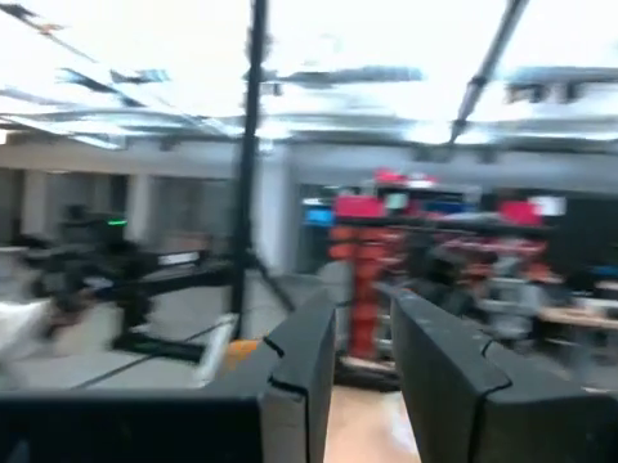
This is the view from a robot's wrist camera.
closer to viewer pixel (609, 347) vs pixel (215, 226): pixel (609, 347)
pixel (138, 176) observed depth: 4.91 meters
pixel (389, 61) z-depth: 3.66 meters
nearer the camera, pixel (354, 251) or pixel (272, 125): pixel (354, 251)
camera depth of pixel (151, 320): 0.92 meters
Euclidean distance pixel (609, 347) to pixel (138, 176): 5.22 meters
